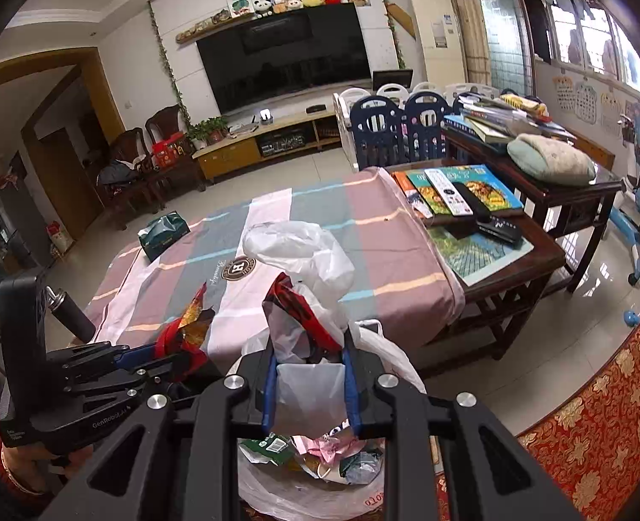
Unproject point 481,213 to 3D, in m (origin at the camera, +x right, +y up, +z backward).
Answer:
(0.331, 0.098, -0.456)

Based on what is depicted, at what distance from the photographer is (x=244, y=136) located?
2210 millimetres

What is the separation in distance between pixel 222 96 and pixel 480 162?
2630 mm

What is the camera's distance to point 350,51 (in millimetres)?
2067

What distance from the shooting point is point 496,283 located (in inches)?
14.91

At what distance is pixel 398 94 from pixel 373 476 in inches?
102.84

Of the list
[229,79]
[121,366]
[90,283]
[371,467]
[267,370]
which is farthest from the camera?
[229,79]

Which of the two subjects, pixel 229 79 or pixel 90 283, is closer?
pixel 90 283

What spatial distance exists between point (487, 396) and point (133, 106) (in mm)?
3832

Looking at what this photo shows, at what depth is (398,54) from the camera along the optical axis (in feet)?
6.985

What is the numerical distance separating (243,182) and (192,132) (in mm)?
802

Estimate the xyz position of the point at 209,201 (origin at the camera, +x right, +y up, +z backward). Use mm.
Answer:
(-1006, 540, -2197)

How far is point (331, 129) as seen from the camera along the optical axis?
234.1 cm

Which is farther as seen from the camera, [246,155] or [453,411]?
[246,155]

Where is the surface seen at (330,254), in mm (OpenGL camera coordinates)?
(5, 3, -125)

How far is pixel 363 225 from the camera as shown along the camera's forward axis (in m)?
0.559

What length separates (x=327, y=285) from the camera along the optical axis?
115 mm

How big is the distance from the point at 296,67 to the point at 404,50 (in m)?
1.242

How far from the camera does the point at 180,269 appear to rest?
1.956 ft

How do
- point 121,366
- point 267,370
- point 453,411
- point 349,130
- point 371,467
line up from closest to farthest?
point 453,411 < point 267,370 < point 121,366 < point 371,467 < point 349,130

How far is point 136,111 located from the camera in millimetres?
2136

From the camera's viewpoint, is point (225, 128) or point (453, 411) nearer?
point (453, 411)

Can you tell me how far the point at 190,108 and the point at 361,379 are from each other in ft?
10.333
